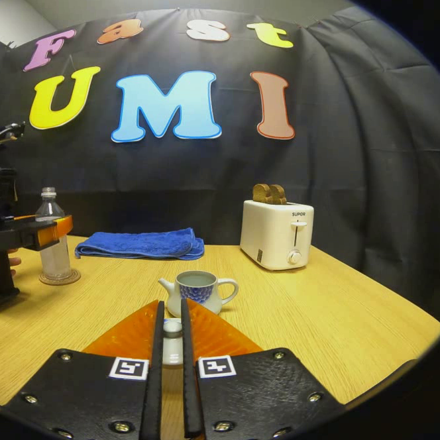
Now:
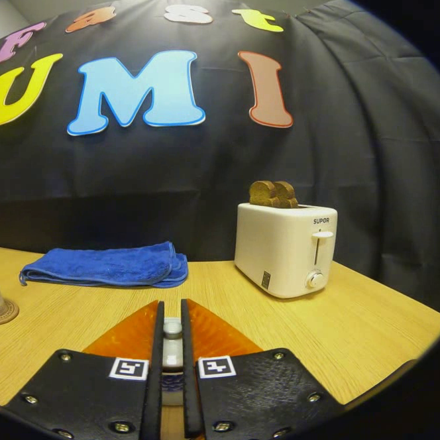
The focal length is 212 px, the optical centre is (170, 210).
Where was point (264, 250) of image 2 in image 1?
[259, 235]
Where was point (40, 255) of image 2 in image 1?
[85, 238]
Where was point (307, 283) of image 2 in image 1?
[288, 259]
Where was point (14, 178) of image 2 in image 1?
[63, 174]
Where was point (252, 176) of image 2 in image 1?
[256, 179]
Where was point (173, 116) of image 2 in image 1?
[197, 131]
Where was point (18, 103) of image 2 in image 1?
[64, 110]
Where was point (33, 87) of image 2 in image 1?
[77, 96]
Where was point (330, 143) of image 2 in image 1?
[326, 152]
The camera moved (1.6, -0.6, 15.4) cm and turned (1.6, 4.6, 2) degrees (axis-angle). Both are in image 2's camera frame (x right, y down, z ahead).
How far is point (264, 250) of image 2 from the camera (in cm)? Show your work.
Match in image 1: (259, 235)
Lens distortion: too large to triangulate
Estimated depth ≈ 33.1 cm
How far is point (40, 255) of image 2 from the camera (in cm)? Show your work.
Match in image 1: (85, 238)
Lens distortion: too large to triangulate
Estimated depth ≈ 53.0 cm
